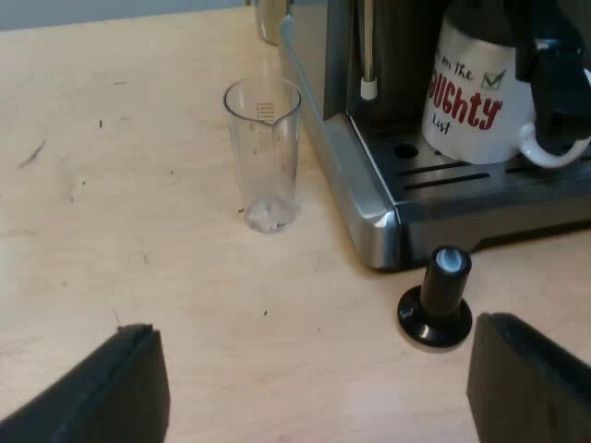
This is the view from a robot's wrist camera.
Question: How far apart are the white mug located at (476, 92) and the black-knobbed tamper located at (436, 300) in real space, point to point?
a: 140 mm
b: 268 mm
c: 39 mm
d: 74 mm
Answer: a: 140 mm

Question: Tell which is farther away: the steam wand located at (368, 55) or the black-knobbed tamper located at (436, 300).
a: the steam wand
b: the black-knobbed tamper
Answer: a: the steam wand

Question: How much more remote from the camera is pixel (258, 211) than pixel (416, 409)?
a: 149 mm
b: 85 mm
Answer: b: 85 mm

